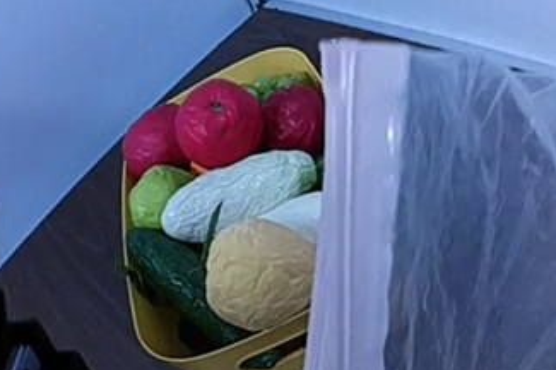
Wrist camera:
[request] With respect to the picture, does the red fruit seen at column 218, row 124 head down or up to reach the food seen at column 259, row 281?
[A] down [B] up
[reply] [A] down
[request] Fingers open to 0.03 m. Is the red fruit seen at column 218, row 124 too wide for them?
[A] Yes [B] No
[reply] [A] Yes
